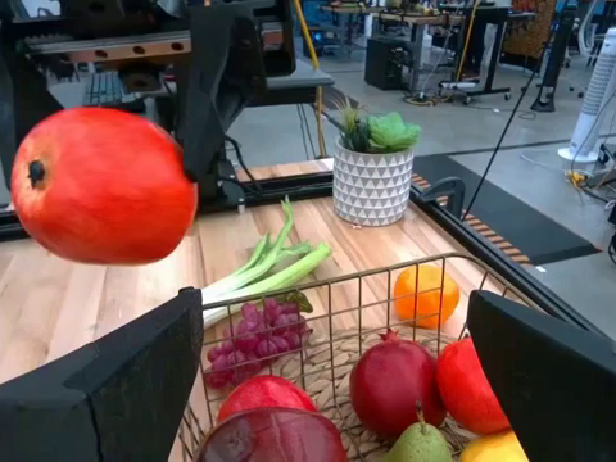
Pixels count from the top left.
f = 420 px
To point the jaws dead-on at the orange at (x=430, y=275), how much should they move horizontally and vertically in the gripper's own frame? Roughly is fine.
right 13 cm, then down 15 cm
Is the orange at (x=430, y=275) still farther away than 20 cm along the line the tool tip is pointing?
yep
